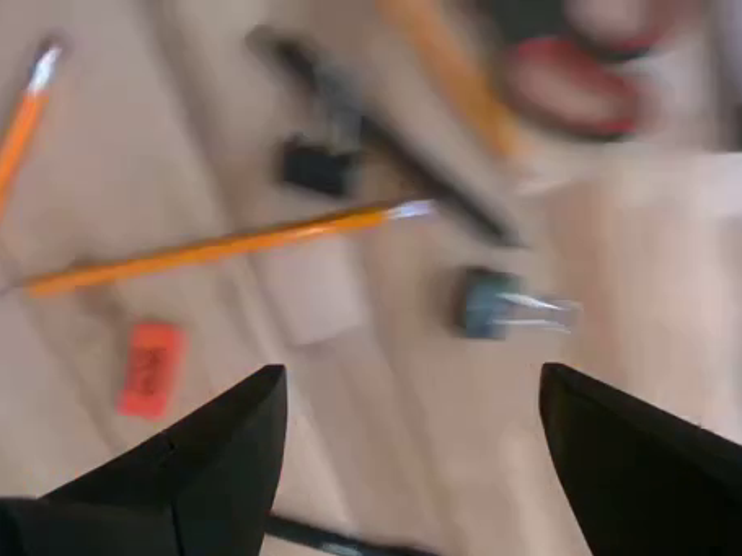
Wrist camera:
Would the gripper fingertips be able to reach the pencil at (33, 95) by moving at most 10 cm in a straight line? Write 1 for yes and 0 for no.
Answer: 0
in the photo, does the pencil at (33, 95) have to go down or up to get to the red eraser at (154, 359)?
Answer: Down
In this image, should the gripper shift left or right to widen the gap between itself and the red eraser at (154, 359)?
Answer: Right
